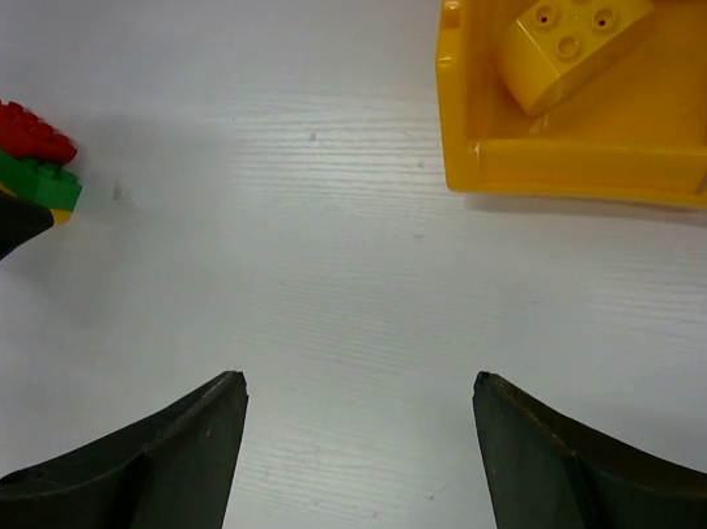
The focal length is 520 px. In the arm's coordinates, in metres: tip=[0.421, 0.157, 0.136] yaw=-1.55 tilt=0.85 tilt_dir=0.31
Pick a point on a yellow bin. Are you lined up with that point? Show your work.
Yellow bin: pixel (644, 101)
Where the gripper would land if lowered straight down: (440, 337)
Error right in the image ≈ 0.095 m
Error up in the image ≈ 0.112 m
Image right, in the arm's axes = (cos(yaw), sin(yaw)) = (cos(-1.55), sin(-1.55)) = (0.021, -1.000)
Image up, in the arm's axes = (-sin(yaw), cos(yaw)) = (1.000, 0.021)
Move = error right × image right + error up × image up = 0.095 × (0.021, -1.000) + 0.112 × (1.000, 0.021) = (0.114, -0.093) m
Goal = tip + move = (0.421, 0.157) + (0.114, -0.093) = (0.535, 0.064) m
Length of the move = √(0.114² + (-0.093)²) = 0.147 m
Lined up (within 0.02 m)? 0.147 ≥ 0.02, so no
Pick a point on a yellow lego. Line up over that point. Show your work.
Yellow lego: pixel (561, 42)
Where the gripper would land if lowered straight down: (440, 337)
Error right in the image ≈ 0.058 m
Error up in the image ≈ 0.127 m
Image right, in the arm's axes = (cos(yaw), sin(yaw)) = (cos(-1.55), sin(-1.55)) = (0.021, -1.000)
Image up, in the arm's axes = (-sin(yaw), cos(yaw)) = (1.000, 0.021)
Move = error right × image right + error up × image up = 0.058 × (0.021, -1.000) + 0.127 × (1.000, 0.021) = (0.128, -0.055) m
Goal = tip + move = (0.421, 0.157) + (0.128, -0.055) = (0.549, 0.102) m
Length of the move = √(0.128² + (-0.055)²) = 0.139 m
Lined up already (within 0.02 m)? 0.139 ≥ 0.02, so no
